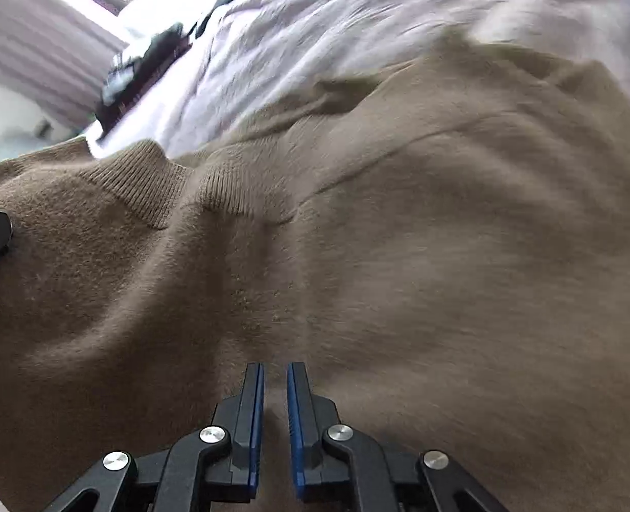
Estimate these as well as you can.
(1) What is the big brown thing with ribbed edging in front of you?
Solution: It is a knitted garment, such as a sweater.
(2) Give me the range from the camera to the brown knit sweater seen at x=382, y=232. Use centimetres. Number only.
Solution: 14.1
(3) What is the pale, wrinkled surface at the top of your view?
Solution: Light-coloured bedding or fabric
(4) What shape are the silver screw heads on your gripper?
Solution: Round
